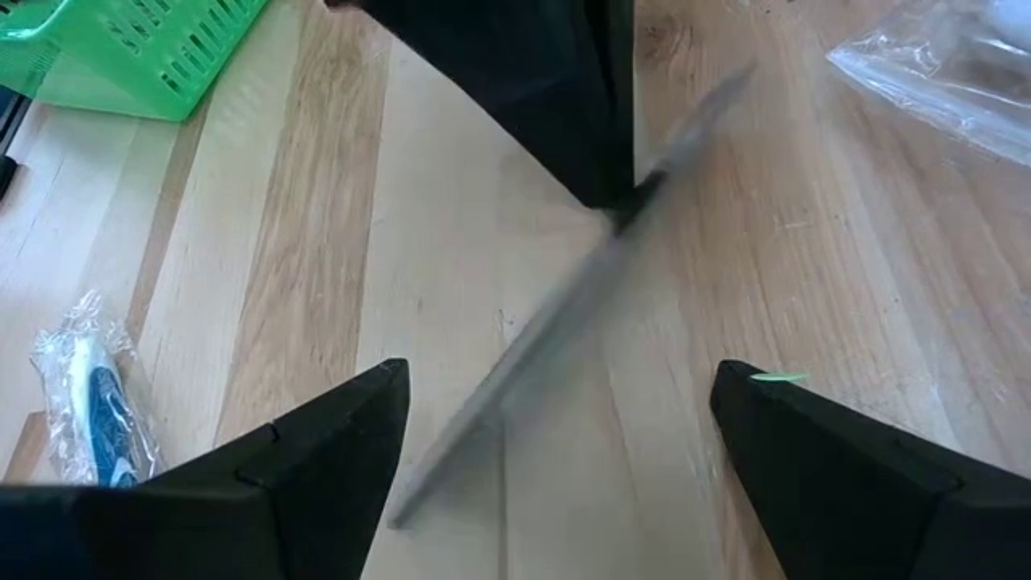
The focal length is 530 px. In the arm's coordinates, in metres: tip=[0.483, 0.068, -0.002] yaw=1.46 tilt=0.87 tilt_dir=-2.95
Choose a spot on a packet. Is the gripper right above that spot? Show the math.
Packet: pixel (514, 363)
Where the gripper would land: (581, 398)
Offset right in the image: about -0.016 m
Offset up in the image: about 0.010 m
Image right, in the arm's axes = (cos(yaw), sin(yaw)) = (cos(1.46), sin(1.46)) = (0.111, 0.994)
Image up, in the arm's axes = (-sin(yaw), cos(yaw)) = (-0.994, 0.111)
Move = offset right * image right + offset up * image up = -0.016 * (0.111, 0.994) + 0.010 * (-0.994, 0.111) = (-0.012, -0.015) m
Target = tip + move = (0.483, 0.068) + (-0.012, -0.015) = (0.471, 0.053) m
Length of the move = sqrt((-0.012)^2 + (-0.015)^2) = 0.019 m
Lined up (within 0.02 m)? 0.019 < 0.02, so yes
